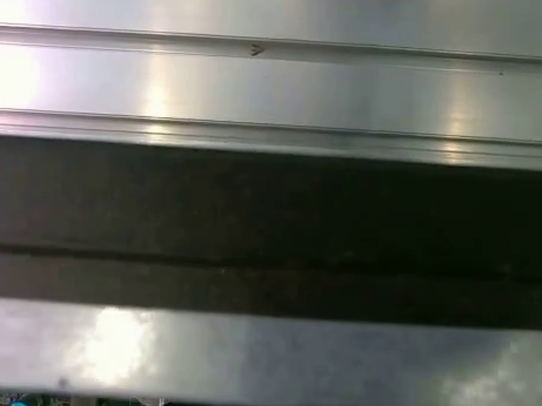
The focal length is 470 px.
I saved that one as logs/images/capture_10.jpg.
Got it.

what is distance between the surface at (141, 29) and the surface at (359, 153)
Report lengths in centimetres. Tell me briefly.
Approximately 11.7 centimeters.

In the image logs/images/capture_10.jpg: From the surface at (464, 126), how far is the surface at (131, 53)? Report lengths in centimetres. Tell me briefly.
16.0 centimeters or so.

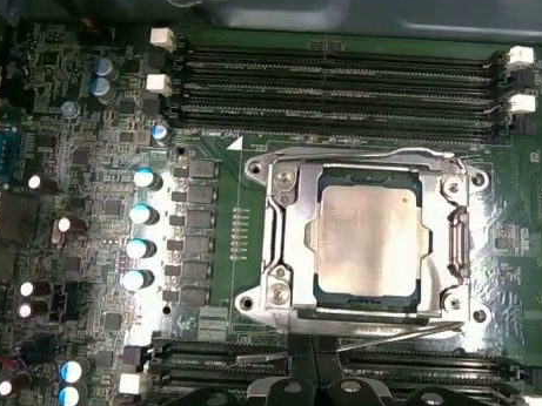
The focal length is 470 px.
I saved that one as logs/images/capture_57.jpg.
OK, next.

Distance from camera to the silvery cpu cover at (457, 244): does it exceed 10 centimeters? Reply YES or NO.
YES

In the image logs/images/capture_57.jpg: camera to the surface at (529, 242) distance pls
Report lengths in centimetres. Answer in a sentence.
Its depth is about 19.2 centimeters.

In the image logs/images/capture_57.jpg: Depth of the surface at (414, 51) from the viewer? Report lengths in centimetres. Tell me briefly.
Looks like 20.0 centimeters.

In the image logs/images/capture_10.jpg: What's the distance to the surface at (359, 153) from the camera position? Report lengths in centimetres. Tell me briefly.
21.4 centimeters.

